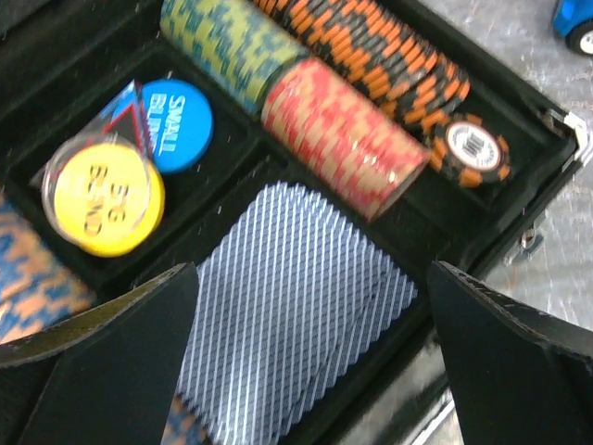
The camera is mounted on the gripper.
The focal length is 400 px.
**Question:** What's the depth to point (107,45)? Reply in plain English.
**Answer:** Along the camera's viewing axis, point (107,45) is 19.3 centimetres out.

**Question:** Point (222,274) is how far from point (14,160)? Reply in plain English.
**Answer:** Point (14,160) and point (222,274) sit about 11.4 centimetres from each other.

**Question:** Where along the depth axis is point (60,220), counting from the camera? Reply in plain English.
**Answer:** The camera sees point (60,220) at a depth of 18.4 centimetres.

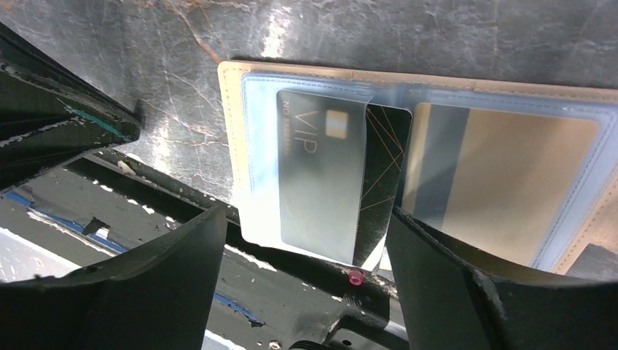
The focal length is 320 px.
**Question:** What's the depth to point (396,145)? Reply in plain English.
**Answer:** Along the camera's viewing axis, point (396,145) is 12.6 centimetres out.

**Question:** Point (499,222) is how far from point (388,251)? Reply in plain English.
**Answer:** Point (388,251) and point (499,222) sit about 4.8 centimetres from each other.

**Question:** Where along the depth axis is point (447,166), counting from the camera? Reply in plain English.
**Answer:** The camera sees point (447,166) at a depth of 12.7 centimetres.

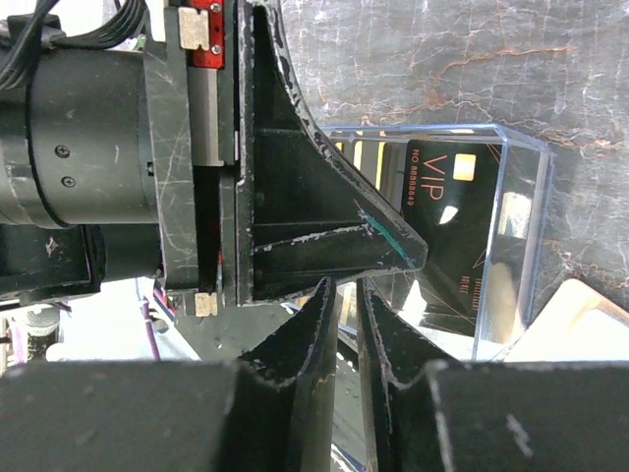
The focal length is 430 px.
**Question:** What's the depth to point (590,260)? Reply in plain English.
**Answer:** Along the camera's viewing axis, point (590,260) is 17.3 centimetres out.

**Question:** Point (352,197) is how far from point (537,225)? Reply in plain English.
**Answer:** Point (537,225) and point (352,197) sit about 9.4 centimetres from each other.

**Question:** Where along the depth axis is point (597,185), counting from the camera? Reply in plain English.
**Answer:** The camera sees point (597,185) at a depth of 16.9 centimetres.

